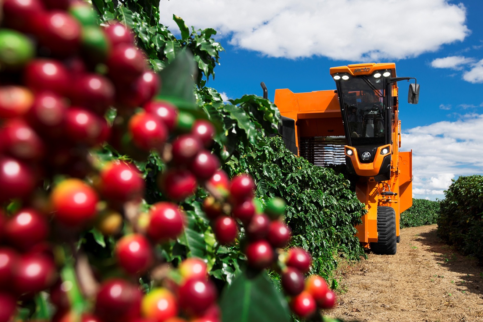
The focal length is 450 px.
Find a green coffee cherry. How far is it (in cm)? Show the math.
Pixel: (95, 43)
Opposite edges: (86, 25), (103, 61)
Size in the image = sqrt((103 - 86)**2 + (61 - 25)**2) = 40 px
True size ~ 1.3 cm
Distance from the camera = focal length * true size / size in the image = 450 * 1.3 / 40 = 14.6 cm
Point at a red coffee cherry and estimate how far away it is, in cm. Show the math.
Pixel: (74, 202)
Opposite edges: (55, 186), (93, 218)
Size in the image = sqrt((93 - 55)**2 + (218 - 186)**2) = 50 px
True size ~ 1.6 cm
Distance from the camera = focal length * true size / size in the image = 450 * 1.6 / 50 = 14.4 cm
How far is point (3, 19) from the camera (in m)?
0.147
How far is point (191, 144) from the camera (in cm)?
15.1
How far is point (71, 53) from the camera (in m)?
0.147
